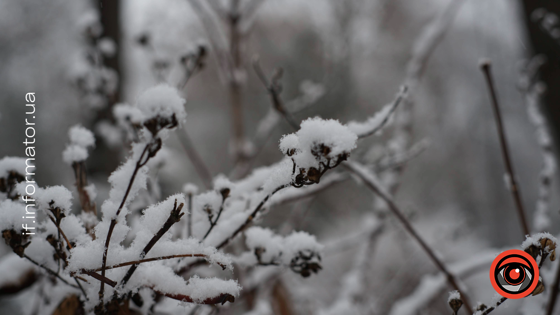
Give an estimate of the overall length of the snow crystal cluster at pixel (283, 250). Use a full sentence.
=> The span of the snow crystal cluster at pixel (283, 250) along its longest direction is 3.7 centimeters.
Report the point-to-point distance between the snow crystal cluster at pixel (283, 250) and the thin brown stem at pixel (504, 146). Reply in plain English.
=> Straight-line distance, the snow crystal cluster at pixel (283, 250) to the thin brown stem at pixel (504, 146): 14.9 centimeters.
